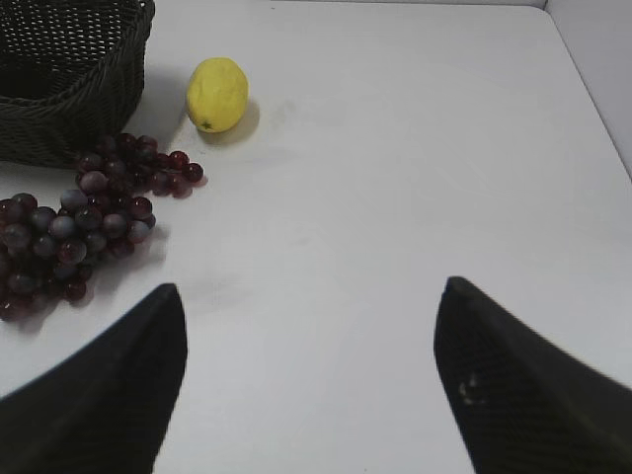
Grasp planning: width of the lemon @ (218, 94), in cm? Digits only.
6.0

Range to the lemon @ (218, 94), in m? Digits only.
0.468

